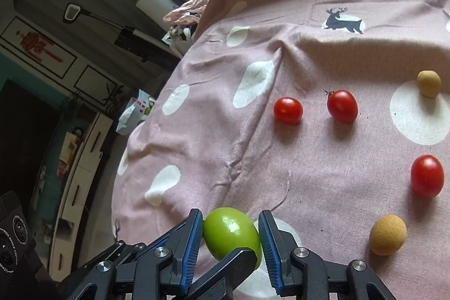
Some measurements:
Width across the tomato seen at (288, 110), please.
2.8 cm

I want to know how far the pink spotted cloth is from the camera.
23.4 cm

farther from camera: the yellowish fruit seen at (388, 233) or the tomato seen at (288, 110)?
the tomato

